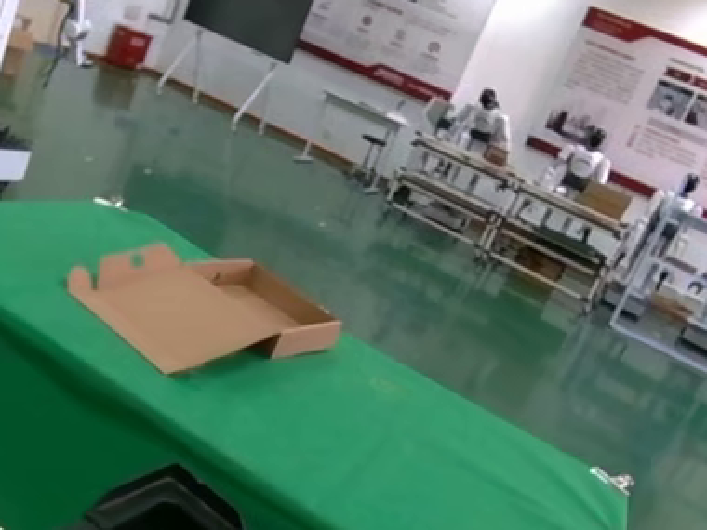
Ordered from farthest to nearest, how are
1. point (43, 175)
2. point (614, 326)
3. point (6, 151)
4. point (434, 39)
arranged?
1. point (434, 39)
2. point (614, 326)
3. point (43, 175)
4. point (6, 151)

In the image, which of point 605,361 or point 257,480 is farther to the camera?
point 605,361

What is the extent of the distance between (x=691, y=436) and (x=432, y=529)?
448.3 centimetres

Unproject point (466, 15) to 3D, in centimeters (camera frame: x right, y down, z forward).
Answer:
(123.9, -275.6, 815.2)

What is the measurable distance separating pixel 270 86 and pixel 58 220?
25.393 ft

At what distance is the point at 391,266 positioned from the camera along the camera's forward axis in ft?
18.556

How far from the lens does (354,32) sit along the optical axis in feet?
27.824

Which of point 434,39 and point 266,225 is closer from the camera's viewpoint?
point 266,225

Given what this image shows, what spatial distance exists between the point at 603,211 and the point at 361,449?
6401mm

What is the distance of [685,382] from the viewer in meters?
6.065

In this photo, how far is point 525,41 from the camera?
8.197m

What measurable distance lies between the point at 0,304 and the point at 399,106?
773.8 centimetres

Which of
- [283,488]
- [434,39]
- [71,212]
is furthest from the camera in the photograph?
[434,39]

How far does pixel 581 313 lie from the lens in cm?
691.0

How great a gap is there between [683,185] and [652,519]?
5319mm

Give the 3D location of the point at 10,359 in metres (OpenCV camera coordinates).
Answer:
(-0.464, 0.128, 0.962)

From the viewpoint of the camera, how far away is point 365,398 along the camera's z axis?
3.886ft

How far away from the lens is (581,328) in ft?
20.747

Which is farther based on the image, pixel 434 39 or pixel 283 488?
pixel 434 39

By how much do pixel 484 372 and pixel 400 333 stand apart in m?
0.538

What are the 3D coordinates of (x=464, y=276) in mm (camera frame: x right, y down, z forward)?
(943, 99, 6299)

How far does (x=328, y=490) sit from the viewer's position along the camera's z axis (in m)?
0.891

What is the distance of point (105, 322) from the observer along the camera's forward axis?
1.046m
